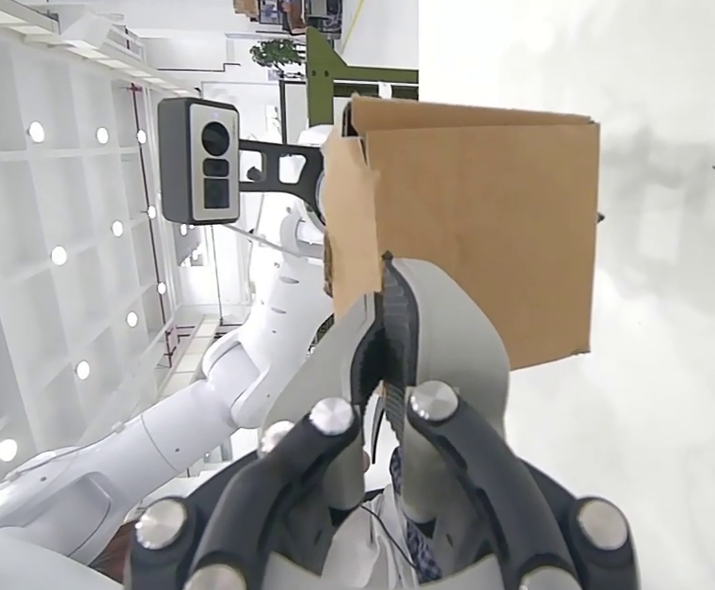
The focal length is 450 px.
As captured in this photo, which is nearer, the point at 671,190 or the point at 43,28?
the point at 671,190

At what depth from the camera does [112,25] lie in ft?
14.016

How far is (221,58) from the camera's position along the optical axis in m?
5.501

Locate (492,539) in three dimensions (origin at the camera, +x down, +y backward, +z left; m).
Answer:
(0.037, -0.066, -0.020)

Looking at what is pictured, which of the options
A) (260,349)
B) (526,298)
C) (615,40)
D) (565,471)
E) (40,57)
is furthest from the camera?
(40,57)

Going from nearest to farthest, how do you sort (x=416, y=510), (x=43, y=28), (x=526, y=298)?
(x=416, y=510), (x=526, y=298), (x=43, y=28)

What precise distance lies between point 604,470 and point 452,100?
0.442m

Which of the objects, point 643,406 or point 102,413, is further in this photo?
point 102,413

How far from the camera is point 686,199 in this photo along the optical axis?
0.212 meters

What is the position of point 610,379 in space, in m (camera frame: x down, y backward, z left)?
(0.058, -0.289, -0.173)

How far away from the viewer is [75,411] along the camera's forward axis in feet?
16.892

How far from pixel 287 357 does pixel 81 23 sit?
5.079m

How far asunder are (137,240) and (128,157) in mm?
1096

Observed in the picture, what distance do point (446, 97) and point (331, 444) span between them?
0.561 m

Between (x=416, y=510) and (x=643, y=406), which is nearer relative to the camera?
(x=416, y=510)

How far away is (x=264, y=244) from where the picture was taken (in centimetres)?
43.0

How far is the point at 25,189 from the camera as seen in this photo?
4583 millimetres

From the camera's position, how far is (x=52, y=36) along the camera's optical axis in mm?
4145

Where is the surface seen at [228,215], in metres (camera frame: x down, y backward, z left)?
(-0.047, -0.264, 0.074)

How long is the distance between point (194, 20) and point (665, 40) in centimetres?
494.7

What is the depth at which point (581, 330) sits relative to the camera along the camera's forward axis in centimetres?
19.0

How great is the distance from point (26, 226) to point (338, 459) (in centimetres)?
560.4

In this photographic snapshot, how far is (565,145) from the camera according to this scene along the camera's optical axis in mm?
169
